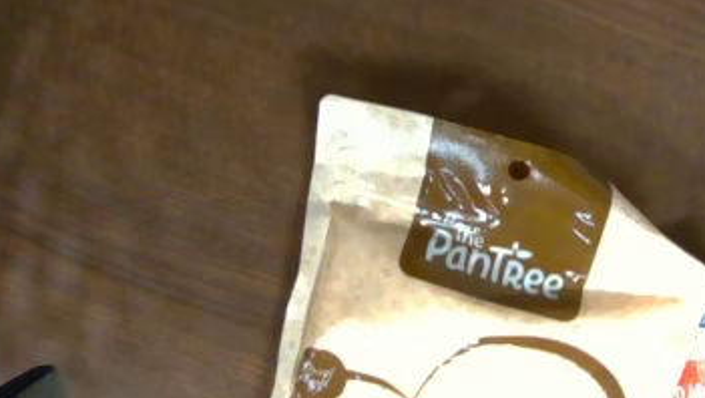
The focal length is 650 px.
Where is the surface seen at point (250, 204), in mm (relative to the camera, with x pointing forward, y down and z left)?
(278, 2, 42)

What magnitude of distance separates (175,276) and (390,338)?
9.5cm

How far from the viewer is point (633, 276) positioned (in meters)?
0.234

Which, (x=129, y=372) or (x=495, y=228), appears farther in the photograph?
(x=129, y=372)

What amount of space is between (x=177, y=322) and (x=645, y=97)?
217 mm

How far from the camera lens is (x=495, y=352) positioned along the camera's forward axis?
0.245 metres

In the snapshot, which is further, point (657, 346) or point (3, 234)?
point (3, 234)

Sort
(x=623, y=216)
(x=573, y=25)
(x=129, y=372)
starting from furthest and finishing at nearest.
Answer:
(x=129, y=372), (x=573, y=25), (x=623, y=216)

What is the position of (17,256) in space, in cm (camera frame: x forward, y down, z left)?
(28.8, 2.4, 14.2)

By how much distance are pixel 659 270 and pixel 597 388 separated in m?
0.050

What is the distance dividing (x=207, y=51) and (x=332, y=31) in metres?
0.054

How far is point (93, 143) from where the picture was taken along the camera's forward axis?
0.931ft

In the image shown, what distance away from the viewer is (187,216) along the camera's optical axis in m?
0.280

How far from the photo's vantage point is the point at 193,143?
0.918 feet

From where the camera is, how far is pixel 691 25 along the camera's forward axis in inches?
10.20

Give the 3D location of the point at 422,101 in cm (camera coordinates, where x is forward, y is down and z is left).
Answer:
(27.0, -4.1, -3.0)

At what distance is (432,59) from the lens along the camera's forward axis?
0.270 m

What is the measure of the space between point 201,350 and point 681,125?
22.1 centimetres

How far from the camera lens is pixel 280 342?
0.277m

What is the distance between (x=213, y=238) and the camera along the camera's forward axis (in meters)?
0.279

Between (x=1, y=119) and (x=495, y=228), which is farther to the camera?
(x=1, y=119)

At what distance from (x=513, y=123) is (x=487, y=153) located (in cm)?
3.7

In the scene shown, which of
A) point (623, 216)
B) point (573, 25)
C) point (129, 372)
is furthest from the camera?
point (129, 372)
